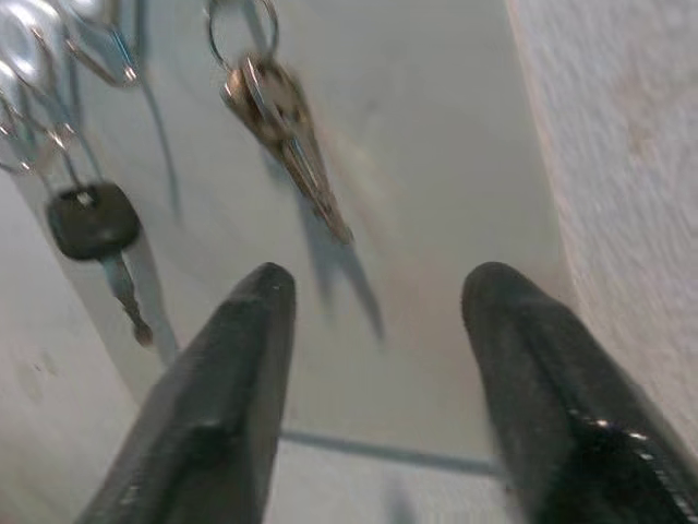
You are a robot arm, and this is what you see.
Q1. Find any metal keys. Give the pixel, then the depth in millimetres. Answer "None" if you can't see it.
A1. (x=277, y=119), 112 mm

